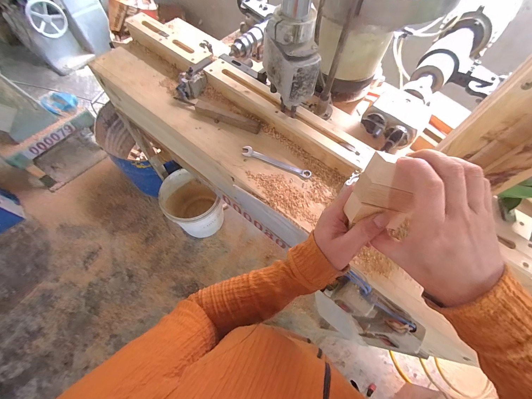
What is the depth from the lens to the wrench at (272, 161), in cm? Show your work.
Opposite edges: (242, 149), (311, 176)
Actual size parallel to the image plane: about 18.2 cm
Apparent size = sqrt((311 - 242)^2 + (176 - 149)^2) = 74 px
Focal length: about 230 px
Depth = focal length * actual size / apparent size = 230 * 18.2 / 74 = 56.6 cm
